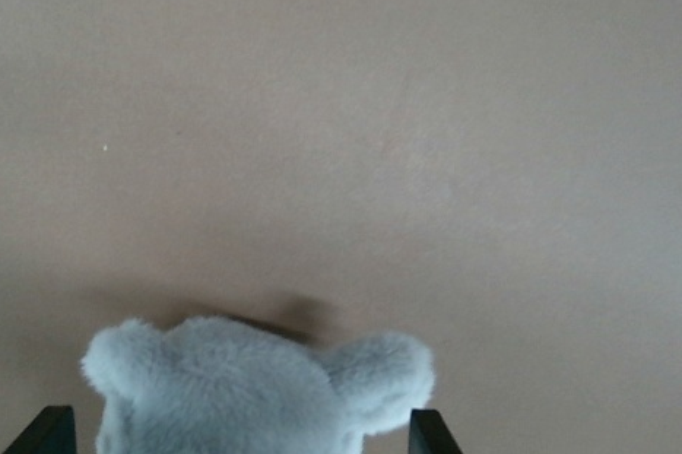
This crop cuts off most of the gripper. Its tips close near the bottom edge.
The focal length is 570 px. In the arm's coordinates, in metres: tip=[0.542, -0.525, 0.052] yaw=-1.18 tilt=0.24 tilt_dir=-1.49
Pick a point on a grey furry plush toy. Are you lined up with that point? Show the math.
Grey furry plush toy: pixel (232, 432)
Where the gripper would land: (242, 440)
Gap right in the picture ≈ -0.005 m
Gap up in the picture ≈ 0.010 m
Picture right, in the arm's axes = (cos(yaw), sin(yaw)) = (cos(-1.18), sin(-1.18)) = (0.381, -0.925)
Picture up, in the arm's axes = (-sin(yaw), cos(yaw)) = (0.925, 0.381)
Move = gap right * picture right + gap up * picture up = -0.005 * (0.381, -0.925) + 0.010 * (0.925, 0.381) = (0.007, 0.008) m
Target = tip + move = (0.542, -0.525) + (0.007, 0.008) = (0.549, -0.517) m
Distance to move = sqrt(0.007^2 + 0.008^2) = 0.011 m
Lined up (within 0.02 m)? 0.011 < 0.02, so yes
